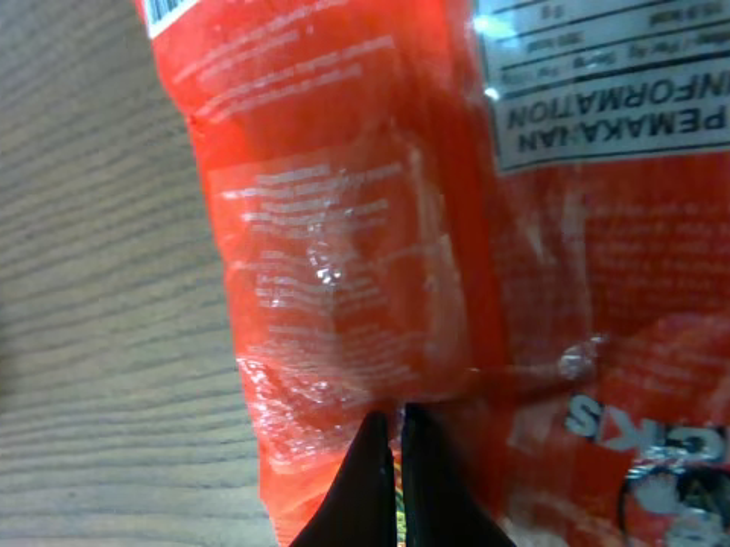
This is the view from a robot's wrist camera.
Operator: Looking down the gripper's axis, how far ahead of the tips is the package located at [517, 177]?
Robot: The package located at [517, 177] lies ahead of the gripper tips, along the gripper axis, by 1.2 cm.
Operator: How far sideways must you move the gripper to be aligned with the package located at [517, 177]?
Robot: Taken left-right from the claw, the package located at [517, 177] is located 2.3 cm to the right.
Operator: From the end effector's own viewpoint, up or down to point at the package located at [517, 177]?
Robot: For the jaws to point directly at the package located at [517, 177], the camera frame direction is up.
